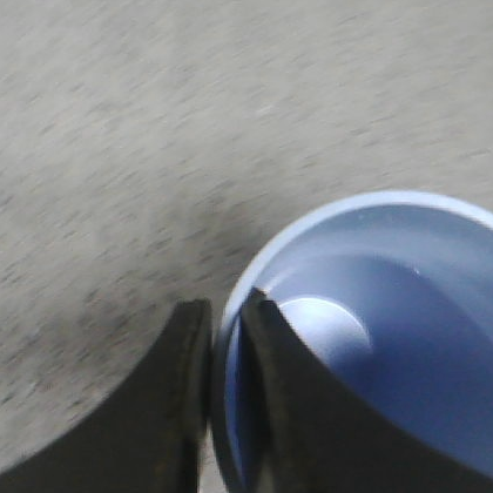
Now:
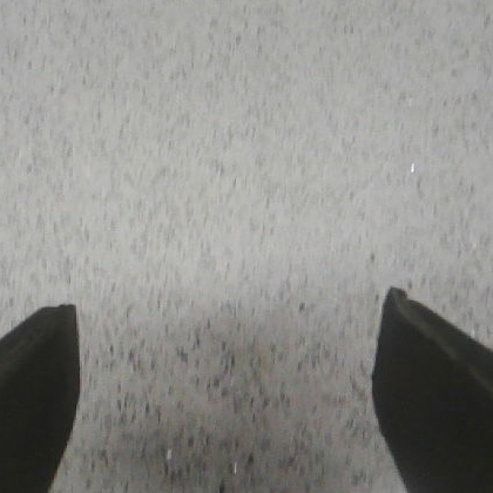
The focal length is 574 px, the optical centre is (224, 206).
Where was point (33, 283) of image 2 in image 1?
out of view
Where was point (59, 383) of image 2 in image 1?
on the gripper
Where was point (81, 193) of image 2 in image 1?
out of view
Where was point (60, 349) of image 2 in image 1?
on the gripper
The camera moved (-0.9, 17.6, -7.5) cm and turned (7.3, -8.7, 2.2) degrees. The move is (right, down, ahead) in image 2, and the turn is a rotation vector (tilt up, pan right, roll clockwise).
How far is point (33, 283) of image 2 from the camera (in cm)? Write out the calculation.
Same point in image 1: out of view, so can't triangulate
Depth by eye ≈ 26.5 cm
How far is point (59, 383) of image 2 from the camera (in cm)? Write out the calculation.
Same point in image 1: it moves with the camera, so can't triangulate
Depth by eye ≈ 10.2 cm
